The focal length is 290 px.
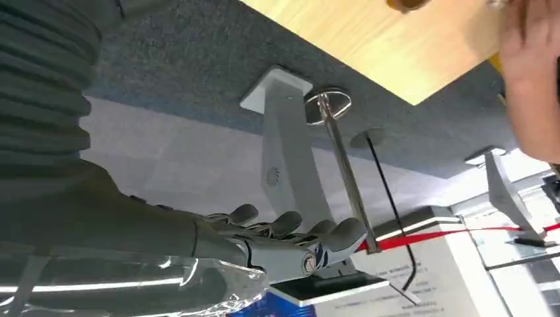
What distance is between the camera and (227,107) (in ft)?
5.125

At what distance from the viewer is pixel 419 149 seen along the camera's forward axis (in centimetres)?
262.7

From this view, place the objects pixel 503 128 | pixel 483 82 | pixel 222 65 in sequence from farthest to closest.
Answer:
pixel 503 128
pixel 483 82
pixel 222 65

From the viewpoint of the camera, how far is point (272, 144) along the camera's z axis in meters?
1.335

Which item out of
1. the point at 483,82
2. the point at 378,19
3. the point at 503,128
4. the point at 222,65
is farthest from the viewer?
the point at 503,128

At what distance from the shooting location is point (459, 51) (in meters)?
0.441

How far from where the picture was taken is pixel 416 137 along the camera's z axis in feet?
7.836

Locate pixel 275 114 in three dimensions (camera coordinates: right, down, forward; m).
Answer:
(-0.026, -0.218, 1.357)

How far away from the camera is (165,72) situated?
1272mm

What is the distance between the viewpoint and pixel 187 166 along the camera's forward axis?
1.989 m

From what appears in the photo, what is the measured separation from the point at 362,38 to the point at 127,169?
1.859 meters

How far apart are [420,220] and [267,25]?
4.171 m

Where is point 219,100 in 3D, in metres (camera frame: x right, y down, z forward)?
(-0.320, -0.318, 1.502)

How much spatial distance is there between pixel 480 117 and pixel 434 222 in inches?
95.20

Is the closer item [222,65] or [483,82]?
[222,65]

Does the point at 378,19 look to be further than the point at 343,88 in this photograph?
No

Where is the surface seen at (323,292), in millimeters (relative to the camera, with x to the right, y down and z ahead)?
(140, 433, 931)

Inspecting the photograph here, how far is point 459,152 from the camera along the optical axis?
9.548ft

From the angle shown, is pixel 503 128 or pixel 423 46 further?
pixel 503 128

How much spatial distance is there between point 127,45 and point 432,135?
7.654 feet

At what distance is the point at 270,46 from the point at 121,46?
60.6 centimetres

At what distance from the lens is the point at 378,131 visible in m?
2.175

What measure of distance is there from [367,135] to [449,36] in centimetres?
181.8
